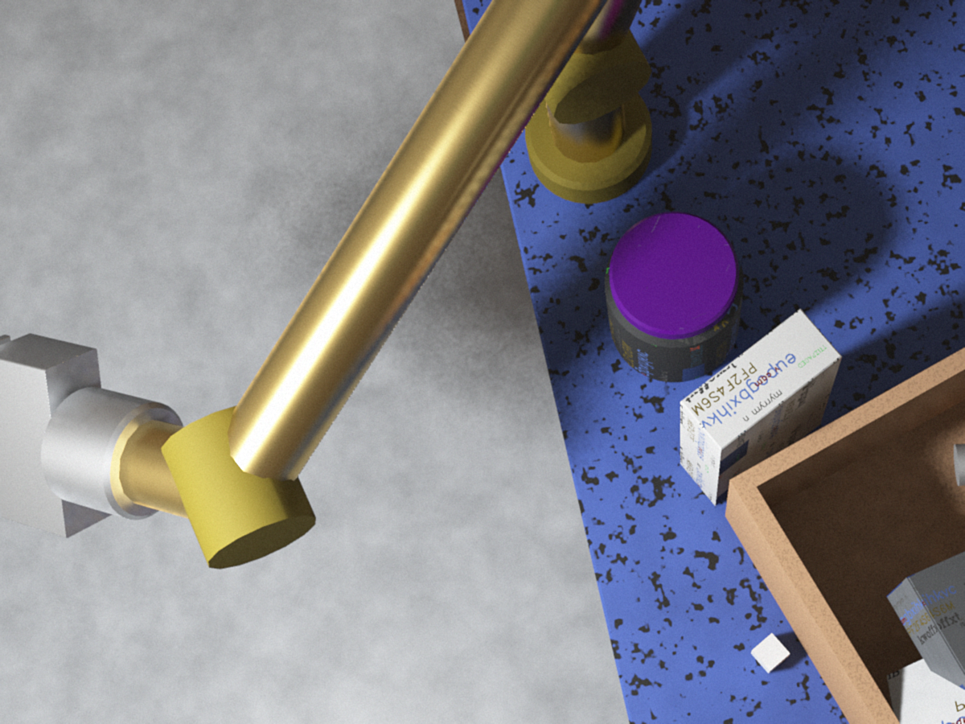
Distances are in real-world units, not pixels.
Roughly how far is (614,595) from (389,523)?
813 mm

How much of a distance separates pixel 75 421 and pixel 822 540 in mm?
488

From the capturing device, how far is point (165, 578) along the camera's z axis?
2025 millimetres

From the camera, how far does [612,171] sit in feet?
4.156

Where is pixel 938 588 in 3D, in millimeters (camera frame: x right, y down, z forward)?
(265, 131, 1073)

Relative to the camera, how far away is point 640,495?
124.2cm

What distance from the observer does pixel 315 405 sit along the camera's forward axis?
1024 mm

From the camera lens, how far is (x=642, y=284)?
116.1 centimetres

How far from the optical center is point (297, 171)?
2135 mm

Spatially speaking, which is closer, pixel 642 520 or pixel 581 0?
pixel 581 0

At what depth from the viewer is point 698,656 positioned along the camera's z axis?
47.64 inches

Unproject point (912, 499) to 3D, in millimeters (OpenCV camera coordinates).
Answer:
(283, 90, 1220)

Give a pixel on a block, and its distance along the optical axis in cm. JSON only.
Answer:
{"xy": [769, 653], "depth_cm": 118.9}

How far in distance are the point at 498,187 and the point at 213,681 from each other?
0.634 m

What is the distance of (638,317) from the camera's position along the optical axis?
1.156 m

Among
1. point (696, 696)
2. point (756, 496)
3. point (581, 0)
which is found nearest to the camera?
point (581, 0)

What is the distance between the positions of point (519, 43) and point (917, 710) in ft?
1.469

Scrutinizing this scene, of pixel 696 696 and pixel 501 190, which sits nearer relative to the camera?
pixel 696 696
